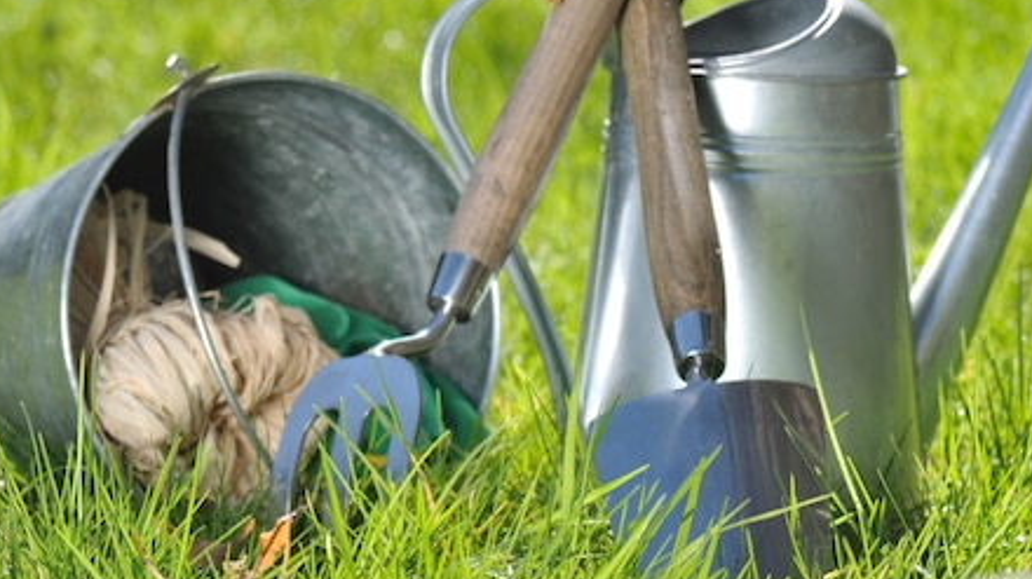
What is the depth value of the galvanized metal bucket seen at column 238, row 191?
A: 1.40 m
B: 3.02 m
C: 6.49 m
A: 1.40 m
Estimate depth: the garden tool seen at column 688, row 289.
A: 7.73 m
B: 1.12 m
C: 4.06 m
D: 2.13 m
B: 1.12 m
Teleop here, how wide is the ball of twine seen at column 174, row 359 so I can set the jaws?
A: 0.10 m
B: 0.46 m
C: 0.27 m
D: 0.16 m
A: 0.10 m
